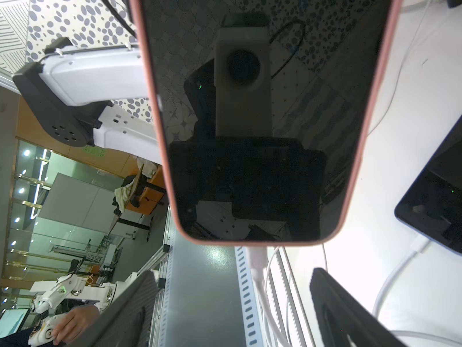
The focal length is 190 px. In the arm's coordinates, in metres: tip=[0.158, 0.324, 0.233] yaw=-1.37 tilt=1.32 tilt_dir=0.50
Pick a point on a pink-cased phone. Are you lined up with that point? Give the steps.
Pink-cased phone: pixel (144, 41)
Where the gripper would land, going straight down: (395, 320)
Offset right in the picture: about 0.047 m (as if seen from straight overhead; perspective puts the point's pixel left of the landing spot)
Offset up in the picture: about 0.042 m
Picture right, in the arm's axes = (cos(yaw), sin(yaw)) = (cos(-1.37), sin(-1.37)) = (0.199, -0.980)
Picture up, in the arm's axes = (-sin(yaw), cos(yaw)) = (0.980, 0.199)
Move = offset right * picture right + offset up * picture up = 0.047 * (0.199, -0.980) + 0.042 * (0.980, 0.199) = (0.051, -0.038) m
Goal = tip + move = (0.158, 0.324) + (0.051, -0.038) = (0.209, 0.286) m
Distance to move = sqrt(0.051^2 + (-0.038)^2) = 0.064 m
Lined up (within 0.02 m)? 0.064 >= 0.02, so no
